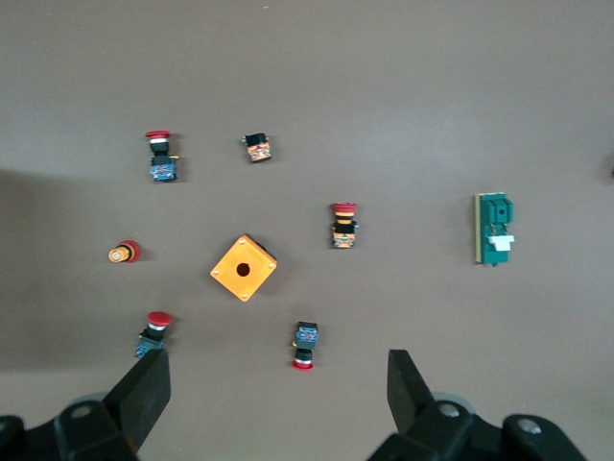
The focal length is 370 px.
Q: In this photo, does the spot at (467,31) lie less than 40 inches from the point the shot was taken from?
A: Yes.
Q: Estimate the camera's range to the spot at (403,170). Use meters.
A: Roughly 0.642 meters.
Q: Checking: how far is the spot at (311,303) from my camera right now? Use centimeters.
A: Estimated at 65.8 centimeters.
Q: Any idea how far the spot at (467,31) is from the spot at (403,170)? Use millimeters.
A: Just about 256 millimeters.
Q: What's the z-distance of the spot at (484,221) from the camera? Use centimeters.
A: Depth: 63.4 centimeters.
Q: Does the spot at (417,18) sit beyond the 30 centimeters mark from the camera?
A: Yes.
